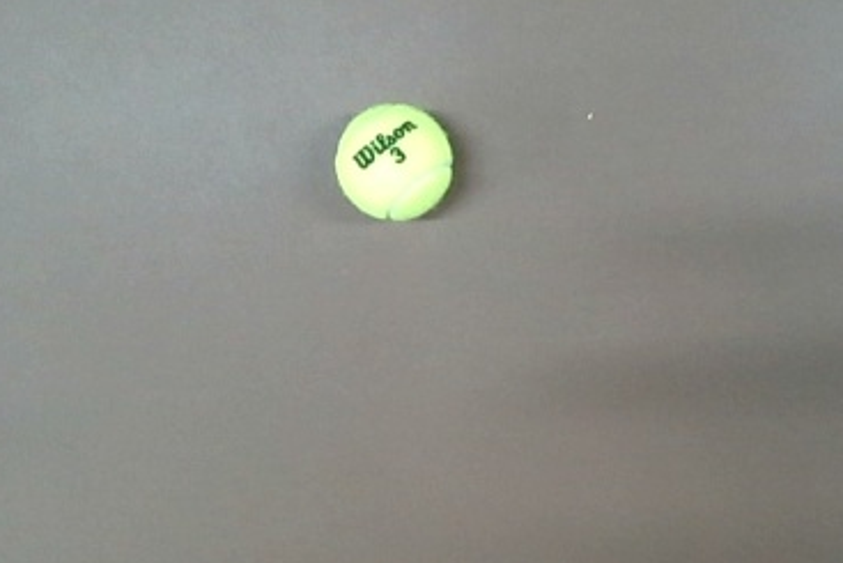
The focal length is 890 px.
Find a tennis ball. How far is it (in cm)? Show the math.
Position in the image: (396, 157)
Endpoints: (336, 162), (451, 162)
Size in the image = 451 - 336 = 115 px
Real size: about 6.6 cm
Distance = focal length * real size / size in the image = 890 * 6.6 / 115 = 51.1 cm
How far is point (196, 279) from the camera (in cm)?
57.8
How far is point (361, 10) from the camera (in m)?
0.55
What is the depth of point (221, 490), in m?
0.60
